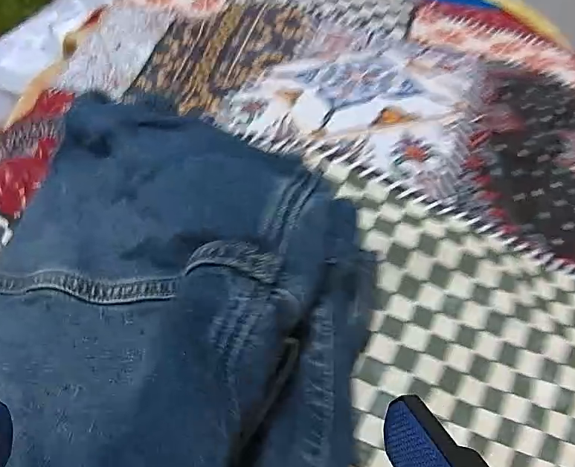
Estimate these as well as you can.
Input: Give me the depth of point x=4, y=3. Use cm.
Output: Roughly 122.0 centimeters from the viewpoint.
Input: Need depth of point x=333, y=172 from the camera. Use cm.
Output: Looks like 31.1 centimeters.
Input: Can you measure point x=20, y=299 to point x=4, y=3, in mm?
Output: It's about 1553 millimeters.
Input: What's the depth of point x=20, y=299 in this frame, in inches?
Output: Around 8.3 inches.
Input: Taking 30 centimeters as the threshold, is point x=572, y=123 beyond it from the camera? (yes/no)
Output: Yes
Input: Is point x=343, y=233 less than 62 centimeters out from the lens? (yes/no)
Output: Yes
